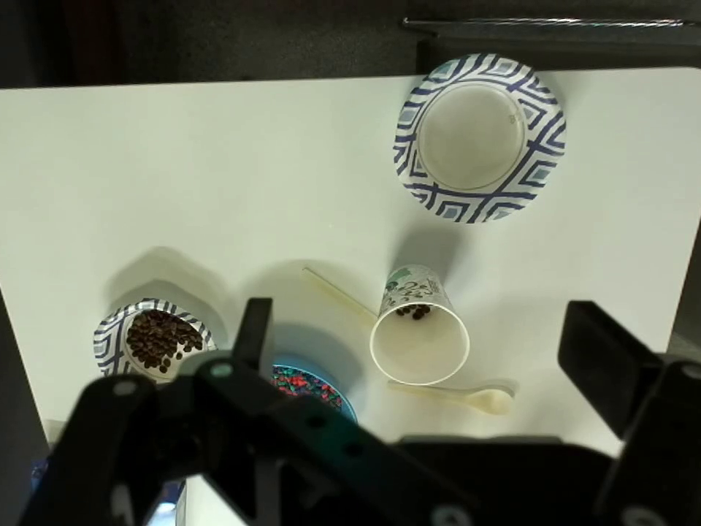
What margin of depth does the spot at pixel 2,458 have over the spot at pixel 85,146, in meters?
In this image, the spot at pixel 2,458 is behind the spot at pixel 85,146 by roughly 0.336m.

What's the camera's distance to the spot at pixel 304,260, in meters?
The distance between the camera and the spot at pixel 304,260 comes out to 0.580m.

Tell me how far into the scene the similar cup seen at 419,348 sits, measured from the camera. (Unit: meters)
Relative to the camera, the similar cup seen at 419,348 sits at a depth of 0.541m.

Which is closer: the spot at pixel 528,423, the spot at pixel 245,162?
In the comparison between the spot at pixel 528,423 and the spot at pixel 245,162, the closer to the camera is the spot at pixel 245,162.

Could you tell me how far apart the similar cup seen at 419,348 and the spot at pixel 304,260 really are, in meters?
The straight-line distance between the similar cup seen at 419,348 and the spot at pixel 304,260 is 0.153m.

